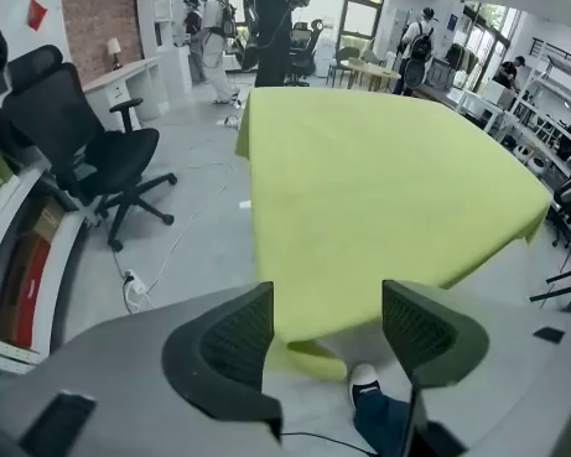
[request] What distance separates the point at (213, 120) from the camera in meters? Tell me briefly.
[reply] It's roughly 2.51 meters from the lens.
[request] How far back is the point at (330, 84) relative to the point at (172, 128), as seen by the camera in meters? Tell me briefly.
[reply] 1.25 meters.
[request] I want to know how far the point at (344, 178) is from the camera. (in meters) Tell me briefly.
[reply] 0.30 meters, roughly.
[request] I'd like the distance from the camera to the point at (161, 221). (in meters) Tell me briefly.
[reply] Somewhere near 1.55 meters.
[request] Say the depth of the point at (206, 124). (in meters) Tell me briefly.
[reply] 2.46 meters or so.
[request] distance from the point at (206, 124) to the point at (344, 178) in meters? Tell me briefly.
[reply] 2.86 meters
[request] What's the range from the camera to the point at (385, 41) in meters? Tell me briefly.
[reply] 3.37 meters from the camera.
